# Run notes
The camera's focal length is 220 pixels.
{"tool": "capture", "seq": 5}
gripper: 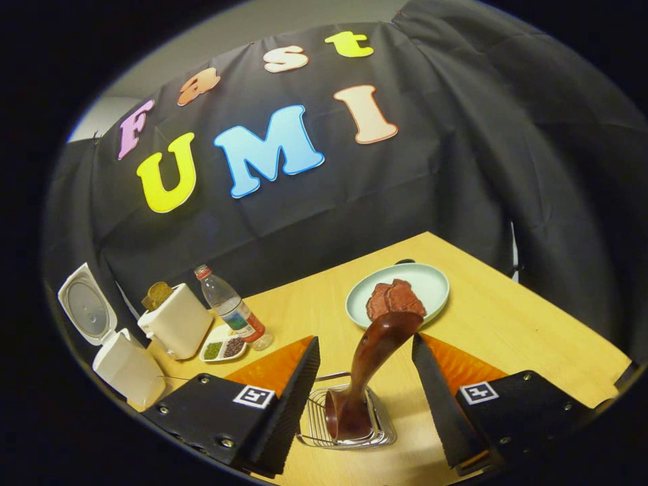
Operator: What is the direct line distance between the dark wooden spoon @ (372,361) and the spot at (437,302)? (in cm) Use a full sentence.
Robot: Going straight from the dark wooden spoon @ (372,361) to the spot at (437,302) covers 25 centimetres.
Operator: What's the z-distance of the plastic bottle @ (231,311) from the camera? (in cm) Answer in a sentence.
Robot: The camera's distance to the plastic bottle @ (231,311) comes out to 36 centimetres.
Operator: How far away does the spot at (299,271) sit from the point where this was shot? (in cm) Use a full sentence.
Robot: From the look of it, the spot at (299,271) is 75 centimetres from the camera.
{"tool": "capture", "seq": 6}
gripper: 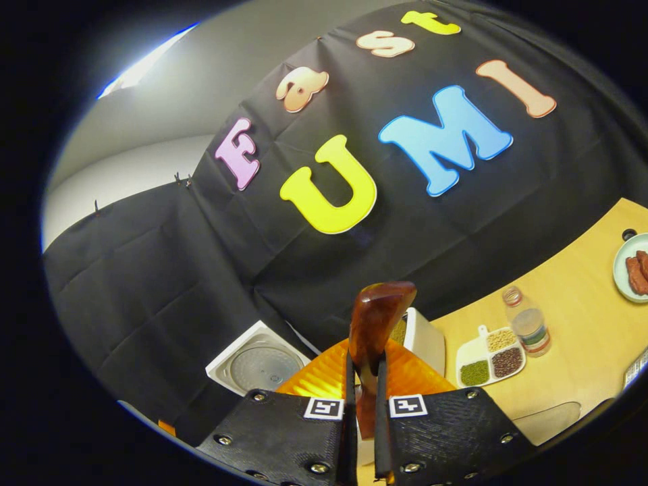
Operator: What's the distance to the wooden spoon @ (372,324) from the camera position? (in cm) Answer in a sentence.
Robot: The camera's distance to the wooden spoon @ (372,324) comes out to 9 centimetres.
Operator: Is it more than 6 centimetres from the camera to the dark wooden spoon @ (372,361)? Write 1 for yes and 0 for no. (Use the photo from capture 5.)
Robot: 1
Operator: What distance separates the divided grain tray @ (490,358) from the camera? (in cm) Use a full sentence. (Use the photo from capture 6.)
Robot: Relative to the camera, the divided grain tray @ (490,358) sits at a depth of 30 centimetres.
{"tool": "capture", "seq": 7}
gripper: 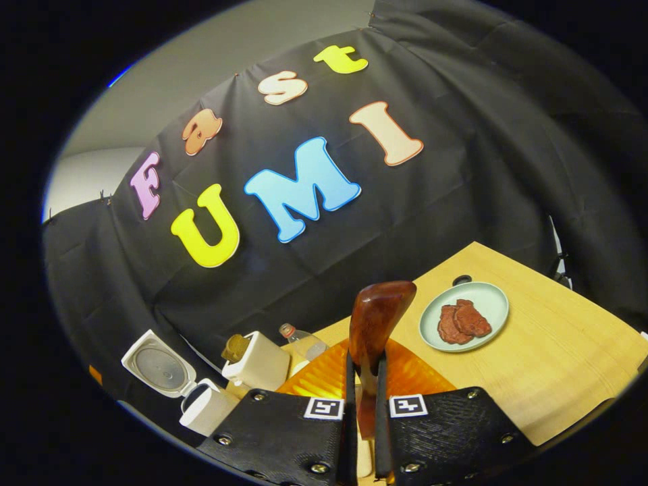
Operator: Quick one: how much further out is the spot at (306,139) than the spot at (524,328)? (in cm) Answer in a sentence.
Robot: The depth of the spot at (306,139) minus the depth of the spot at (524,328) comes out to 47 centimetres.
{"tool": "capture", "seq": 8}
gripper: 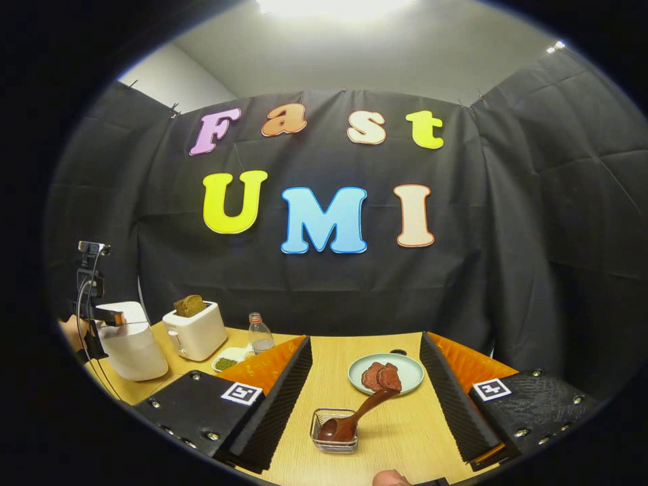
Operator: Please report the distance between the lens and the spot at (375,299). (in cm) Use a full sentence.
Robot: The spot at (375,299) lies at roughly 81 centimetres from the camera.
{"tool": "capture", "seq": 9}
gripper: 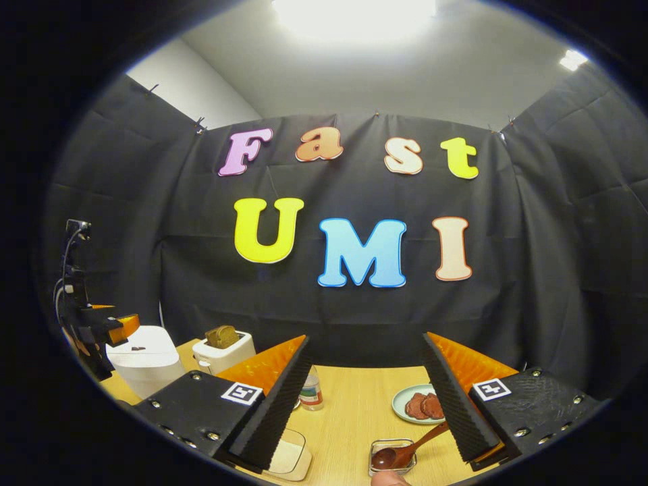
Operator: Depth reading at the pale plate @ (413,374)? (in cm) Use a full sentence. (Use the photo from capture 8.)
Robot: Along the camera's viewing axis, the pale plate @ (413,374) is 41 centimetres out.
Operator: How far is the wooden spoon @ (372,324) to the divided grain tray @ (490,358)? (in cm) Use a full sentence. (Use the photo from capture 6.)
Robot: The segment joining the wooden spoon @ (372,324) and the divided grain tray @ (490,358) has a length of 46 centimetres.
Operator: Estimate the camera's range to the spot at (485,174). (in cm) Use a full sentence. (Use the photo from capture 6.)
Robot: The range from the camera to the spot at (485,174) is 46 centimetres.
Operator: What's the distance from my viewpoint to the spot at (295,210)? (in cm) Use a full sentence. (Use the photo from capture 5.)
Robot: Measured from the camera, the spot at (295,210) is 70 centimetres away.
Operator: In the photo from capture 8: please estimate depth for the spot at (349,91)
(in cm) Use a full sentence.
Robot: The spot at (349,91) appears at a camera distance of 91 centimetres.
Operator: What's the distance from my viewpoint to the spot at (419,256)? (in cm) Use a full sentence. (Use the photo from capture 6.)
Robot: Measured from the camera, the spot at (419,256) is 64 centimetres away.
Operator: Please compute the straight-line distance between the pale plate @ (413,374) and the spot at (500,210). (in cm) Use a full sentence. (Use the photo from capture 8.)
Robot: The real-world distance between the pale plate @ (413,374) and the spot at (500,210) is approximately 75 centimetres.
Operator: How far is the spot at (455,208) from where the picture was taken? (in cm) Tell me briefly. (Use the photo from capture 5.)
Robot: The spot at (455,208) sits 63 centimetres from the camera.
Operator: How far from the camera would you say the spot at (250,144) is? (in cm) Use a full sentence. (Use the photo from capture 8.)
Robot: The spot at (250,144) has a depth from the camera of 89 centimetres.
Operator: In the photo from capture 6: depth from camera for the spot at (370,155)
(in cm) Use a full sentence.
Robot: Seen from the camera, the spot at (370,155) lies at a depth of 61 centimetres.
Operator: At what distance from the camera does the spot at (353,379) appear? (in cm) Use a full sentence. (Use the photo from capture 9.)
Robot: The distance from the camera to the spot at (353,379) is 57 centimetres.
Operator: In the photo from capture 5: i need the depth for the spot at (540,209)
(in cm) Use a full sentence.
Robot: Seen from the camera, the spot at (540,209) lies at a depth of 37 centimetres.
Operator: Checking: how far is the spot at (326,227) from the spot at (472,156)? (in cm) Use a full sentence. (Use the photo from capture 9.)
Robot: Measured point to point, the spot at (326,227) and the spot at (472,156) are 86 centimetres apart.
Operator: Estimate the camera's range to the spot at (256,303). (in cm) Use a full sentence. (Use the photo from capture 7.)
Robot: Measured from the camera, the spot at (256,303) is 83 centimetres away.
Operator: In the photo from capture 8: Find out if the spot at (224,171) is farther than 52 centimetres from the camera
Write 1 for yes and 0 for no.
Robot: 1
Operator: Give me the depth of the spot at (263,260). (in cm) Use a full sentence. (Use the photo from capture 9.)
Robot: The z-distance from the camera to the spot at (263,260) is 87 centimetres.
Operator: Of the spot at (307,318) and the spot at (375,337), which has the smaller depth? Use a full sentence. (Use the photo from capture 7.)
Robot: Comparing the spot at (307,318) with the spot at (375,337), the nearer to the camera is the spot at (375,337).
